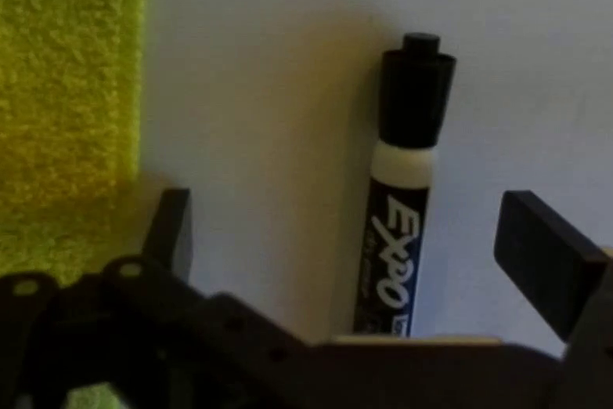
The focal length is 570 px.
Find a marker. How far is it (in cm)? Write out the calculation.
Position in the image: (417, 69)
Opposite edges: (370, 179), (429, 189)
Apparent size = √((429 − 370)² + (189 − 179)²) = 60 px
Actual size ≈ 1.6 cm
Distance = focal length × actual size ÷ apparent size = 570 × 1.6 ÷ 60 = 15.2 cm
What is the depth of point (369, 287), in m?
0.168
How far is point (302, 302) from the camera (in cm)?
18.0
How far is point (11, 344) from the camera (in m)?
0.092
